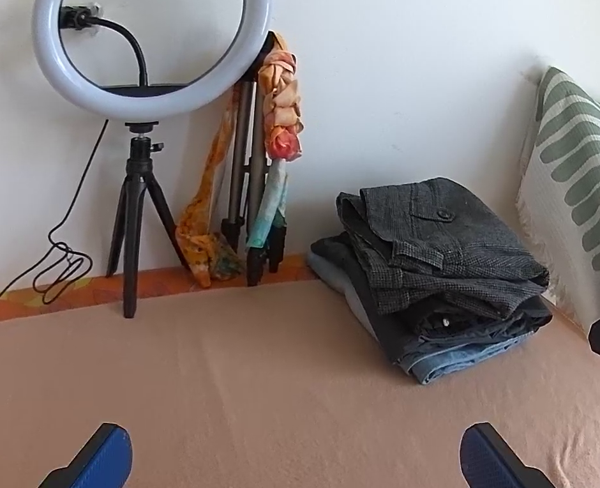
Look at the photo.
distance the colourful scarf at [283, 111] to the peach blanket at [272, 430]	32 centimetres
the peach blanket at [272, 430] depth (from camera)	31 centimetres
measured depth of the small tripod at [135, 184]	42 centimetres
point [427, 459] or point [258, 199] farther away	point [258, 199]
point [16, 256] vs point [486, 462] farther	point [16, 256]
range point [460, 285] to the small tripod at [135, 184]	37 centimetres
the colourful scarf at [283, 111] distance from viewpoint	41 centimetres
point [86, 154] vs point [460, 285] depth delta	8 centimetres
